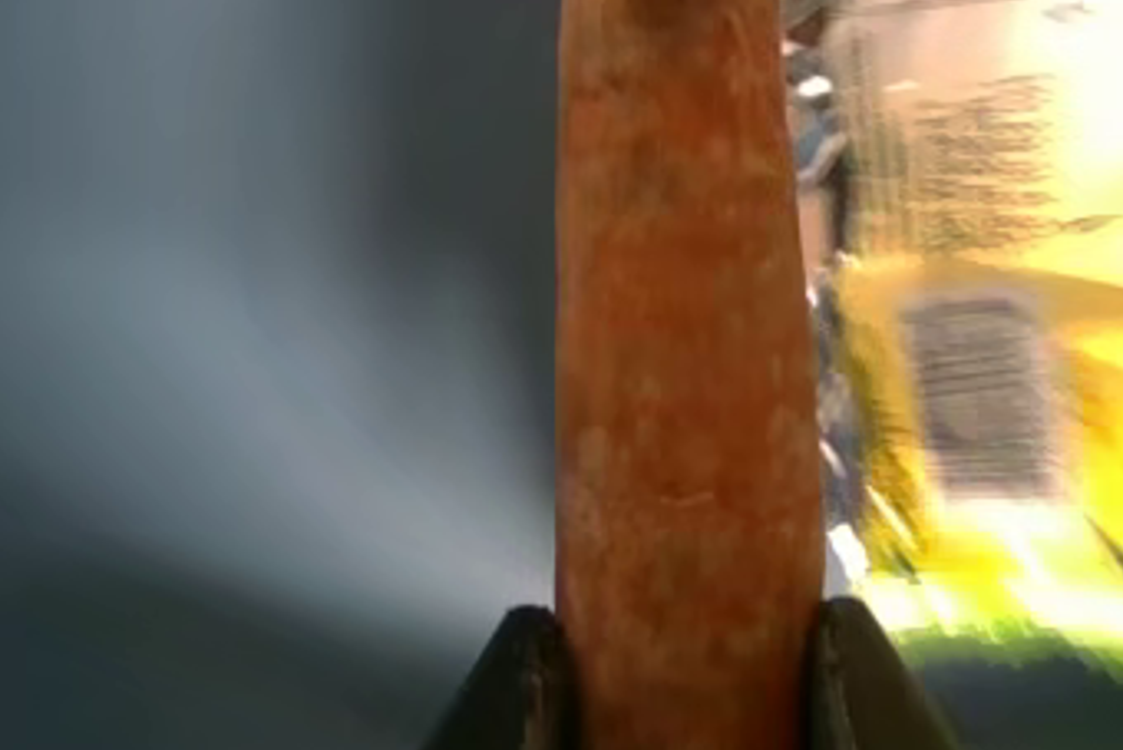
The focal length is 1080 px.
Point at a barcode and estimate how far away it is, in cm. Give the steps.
Pixel: (972, 335)
Edge pixels: (969, 297), (1004, 498)
Span in the image = sqrt((1004 - 969)^2 + (498 - 297)^2) = 204 px
Real span: about 2.5 cm
Distance from the camera = focal length * real span / span in the image = 1080 * 2.5 / 204 = 13.2 cm
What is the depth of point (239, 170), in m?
0.143
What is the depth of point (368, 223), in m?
0.148
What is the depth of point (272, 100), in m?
0.144
